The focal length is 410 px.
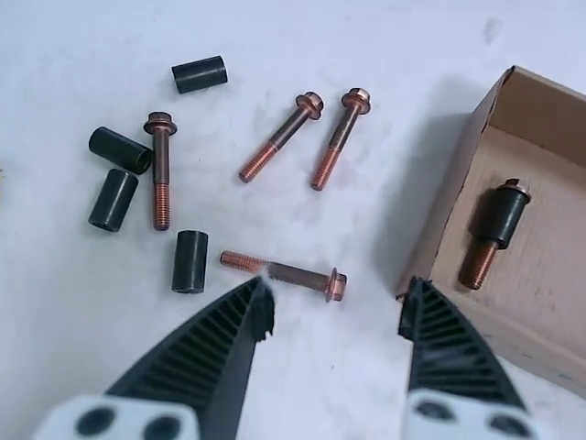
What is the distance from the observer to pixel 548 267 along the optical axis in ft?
0.88

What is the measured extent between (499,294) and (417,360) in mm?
193

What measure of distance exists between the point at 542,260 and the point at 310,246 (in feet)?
0.49

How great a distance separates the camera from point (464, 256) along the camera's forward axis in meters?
0.27

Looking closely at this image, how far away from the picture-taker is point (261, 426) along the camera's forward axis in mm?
227

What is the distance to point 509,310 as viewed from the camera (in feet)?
0.84

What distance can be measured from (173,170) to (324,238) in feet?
0.36

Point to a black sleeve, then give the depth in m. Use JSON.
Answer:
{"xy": [500, 221], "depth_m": 0.259}

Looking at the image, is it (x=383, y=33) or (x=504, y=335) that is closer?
(x=504, y=335)

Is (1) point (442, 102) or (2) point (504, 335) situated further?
(1) point (442, 102)

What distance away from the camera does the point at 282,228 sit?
0.27m

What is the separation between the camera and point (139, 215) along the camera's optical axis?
0.856ft

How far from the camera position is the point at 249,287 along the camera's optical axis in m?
0.13

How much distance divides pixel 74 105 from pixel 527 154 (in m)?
0.31

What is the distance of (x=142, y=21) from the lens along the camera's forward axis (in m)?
0.31

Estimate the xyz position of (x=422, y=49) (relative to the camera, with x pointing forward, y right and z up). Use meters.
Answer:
(0.320, 0.093, 0.132)

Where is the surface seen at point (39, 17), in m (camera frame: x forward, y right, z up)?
(0.301, -0.192, 0.148)
